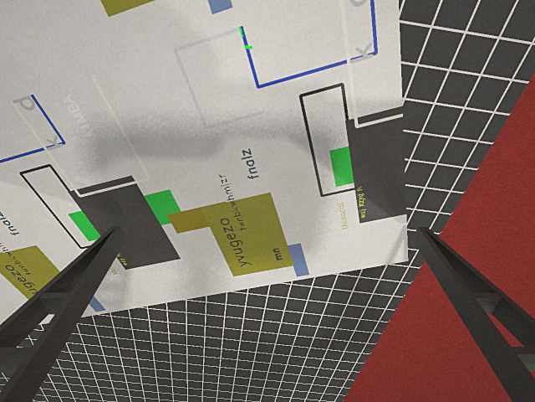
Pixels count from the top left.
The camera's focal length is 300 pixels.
Tell me the gap between the fingertips and the book seen at x=198, y=143.
A: 0.8 inches
B: 1.5 inches
B
Where is the spot at pixel x=163, y=110 left-right relative to the gripper fingers, and how far?
A: right 1.3 inches
B: left 1.3 inches
B
How much does the wrist need to advance for the fingertips to be even with the spot at pixel x=308, y=125? Measure in inches.
0.3 inches
How far must you still advance to be level with the spot at pixel x=163, y=110? Measure in inches.
0.4 inches
For the next grasp on the spot at pixel x=308, y=125, shift left or shift right?
A: right
B: left
A
From the fingertips, how far forward (along the gripper axis) is the spot at pixel x=109, y=40? Measure in inches.
0.4 inches
